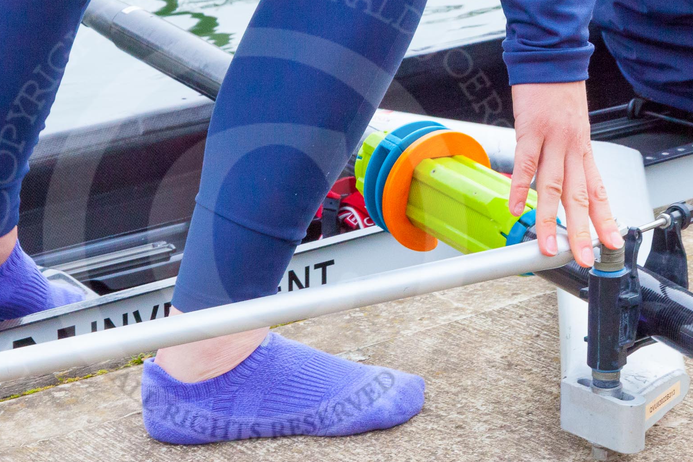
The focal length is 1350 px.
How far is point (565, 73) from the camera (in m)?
0.945
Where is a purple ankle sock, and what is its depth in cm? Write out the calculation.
Position in the image: (278, 398)
Endpoints: (141, 403), (422, 390)
Apparent size = √((422 − 141)² + (403 − 390)²) = 281 px
Actual size ≈ 24.0 cm
Distance = focal length × actual size ÷ apparent size = 1350 × 24.0 ÷ 281 = 115.3 cm
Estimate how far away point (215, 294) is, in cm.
107.0
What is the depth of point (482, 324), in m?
1.327
